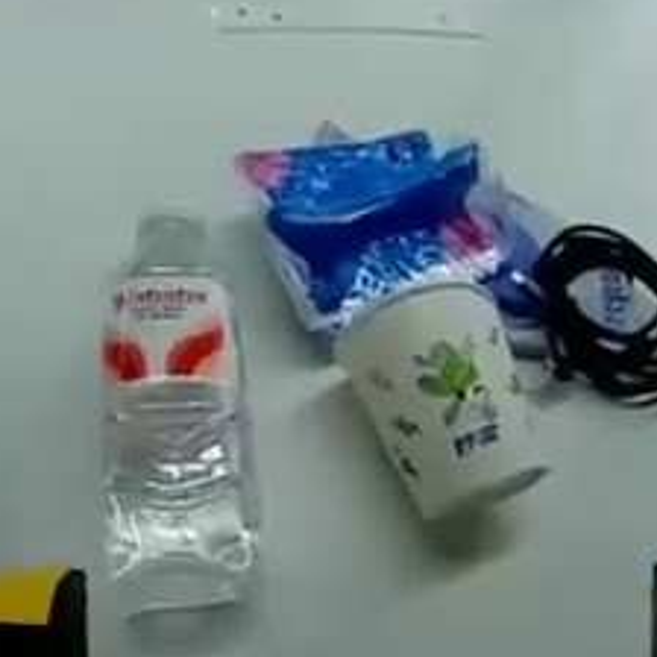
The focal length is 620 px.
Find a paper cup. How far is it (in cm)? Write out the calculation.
Position in the image: (426, 359)
Edge pixels: (403, 291), (474, 506)
Size in pixels = √((474 − 403)² + (506 − 291)²) = 226 px
Physical size ≈ 8.6 cm
Distance from the camera = focal length × physical size ÷ size in pixels = 620 × 8.6 ÷ 226 = 23.6 cm
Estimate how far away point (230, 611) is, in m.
0.201
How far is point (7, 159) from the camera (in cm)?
32.7
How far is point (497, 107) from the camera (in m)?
0.514
